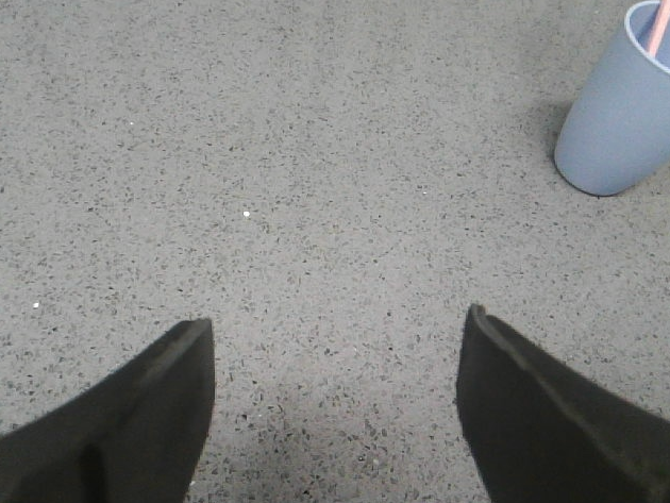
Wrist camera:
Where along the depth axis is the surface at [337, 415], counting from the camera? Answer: 25.4 centimeters.
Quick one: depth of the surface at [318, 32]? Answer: 40.0 centimeters.
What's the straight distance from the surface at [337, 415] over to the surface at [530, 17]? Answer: 39.0 centimeters.
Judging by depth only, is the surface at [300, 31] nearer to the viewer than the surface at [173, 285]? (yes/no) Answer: No.
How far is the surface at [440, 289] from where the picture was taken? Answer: 29.8 centimeters.
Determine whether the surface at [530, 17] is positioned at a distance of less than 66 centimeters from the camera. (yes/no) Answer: Yes.
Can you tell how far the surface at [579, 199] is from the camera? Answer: 35.1 centimeters.
